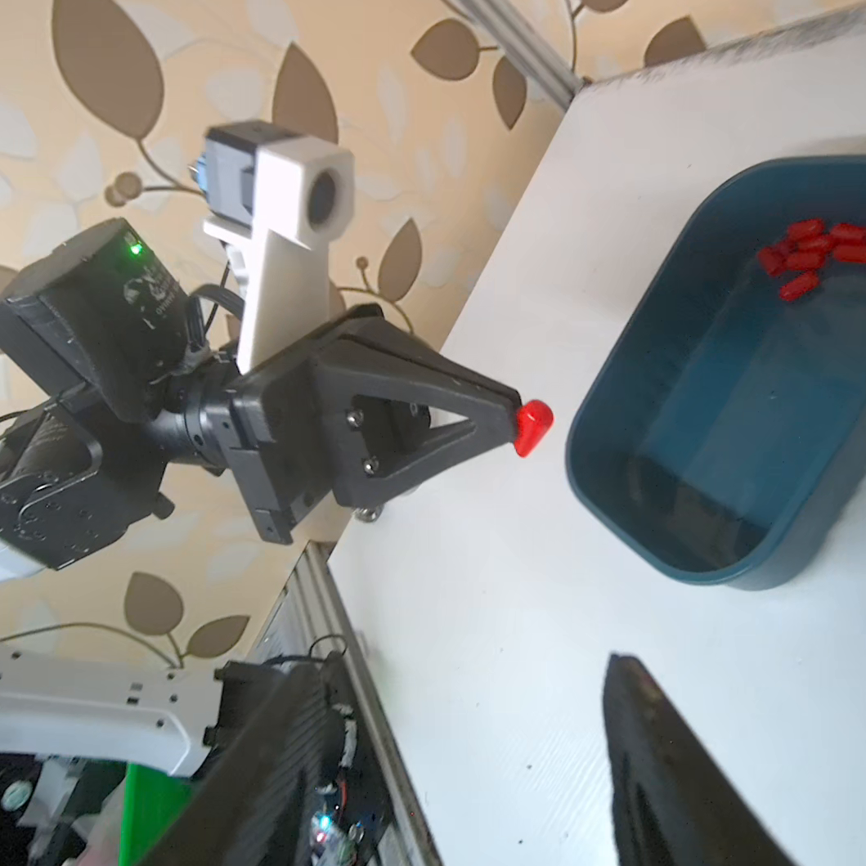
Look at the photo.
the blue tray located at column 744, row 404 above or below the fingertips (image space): Above
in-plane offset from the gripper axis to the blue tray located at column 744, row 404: 8 inches to the right; 4 inches down
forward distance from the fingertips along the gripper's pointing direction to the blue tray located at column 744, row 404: 11 inches
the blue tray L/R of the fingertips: Right
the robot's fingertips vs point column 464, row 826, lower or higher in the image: Higher
